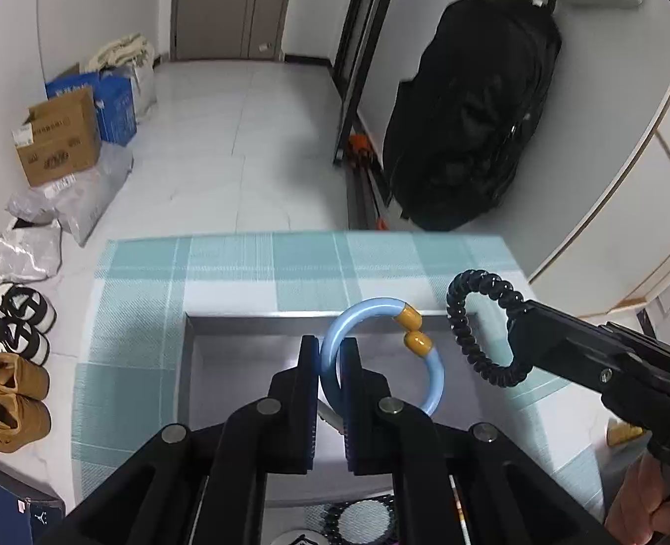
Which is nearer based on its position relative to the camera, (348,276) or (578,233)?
(348,276)

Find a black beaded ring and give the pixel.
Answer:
(359, 526)

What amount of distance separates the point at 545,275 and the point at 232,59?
7.847 ft

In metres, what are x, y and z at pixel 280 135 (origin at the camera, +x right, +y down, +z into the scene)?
(-0.228, -0.579, 1.184)

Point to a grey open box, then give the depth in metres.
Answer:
[237, 361], 0.190 metres

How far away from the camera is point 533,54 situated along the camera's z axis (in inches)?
10.28

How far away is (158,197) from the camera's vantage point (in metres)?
0.834

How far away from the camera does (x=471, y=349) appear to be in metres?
0.116

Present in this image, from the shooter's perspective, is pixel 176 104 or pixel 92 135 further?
pixel 176 104

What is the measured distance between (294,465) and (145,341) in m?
0.177

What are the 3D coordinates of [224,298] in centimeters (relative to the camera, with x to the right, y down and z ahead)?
(-8.6, 2.0, 22.5)

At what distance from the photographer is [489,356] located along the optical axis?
24.2cm

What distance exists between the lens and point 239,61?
1.788 meters

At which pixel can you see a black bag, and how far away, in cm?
[470, 113], 36.4 cm

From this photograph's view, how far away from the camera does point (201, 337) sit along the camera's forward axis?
164 mm

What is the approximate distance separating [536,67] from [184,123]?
1327mm

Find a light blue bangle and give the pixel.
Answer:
(432, 380)

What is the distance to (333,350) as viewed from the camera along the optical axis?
0.111 m

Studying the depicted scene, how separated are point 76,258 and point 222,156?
2.081 ft

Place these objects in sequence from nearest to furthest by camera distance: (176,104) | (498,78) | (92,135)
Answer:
(498,78), (92,135), (176,104)

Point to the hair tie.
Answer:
(463,326)

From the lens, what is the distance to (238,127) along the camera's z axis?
116.4 centimetres
